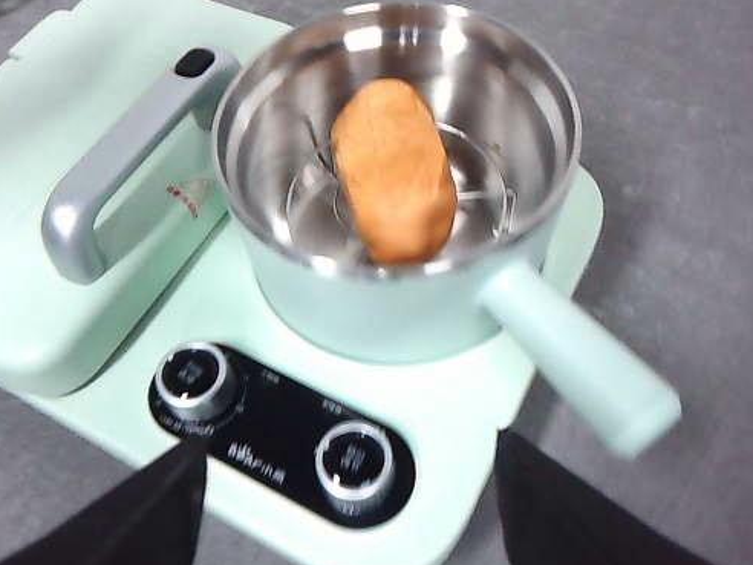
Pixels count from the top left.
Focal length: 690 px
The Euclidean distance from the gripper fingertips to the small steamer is 247 mm.
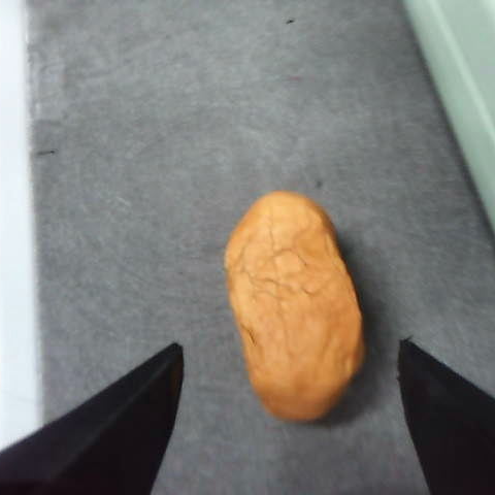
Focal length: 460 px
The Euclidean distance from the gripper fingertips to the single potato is 52 mm.
